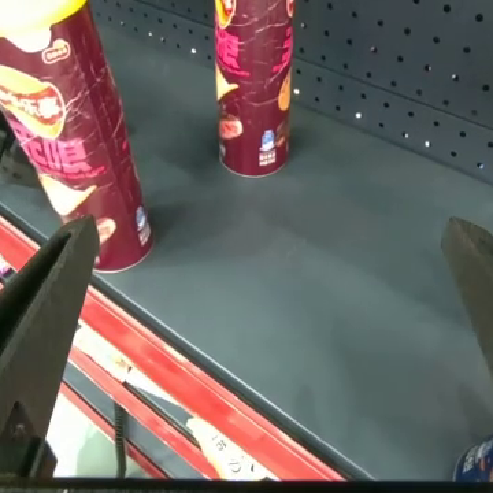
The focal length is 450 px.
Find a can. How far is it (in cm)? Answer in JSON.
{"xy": [33, 41], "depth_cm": 20.1}
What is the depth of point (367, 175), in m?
0.424
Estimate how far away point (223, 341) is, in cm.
31.7
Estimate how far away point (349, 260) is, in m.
0.362
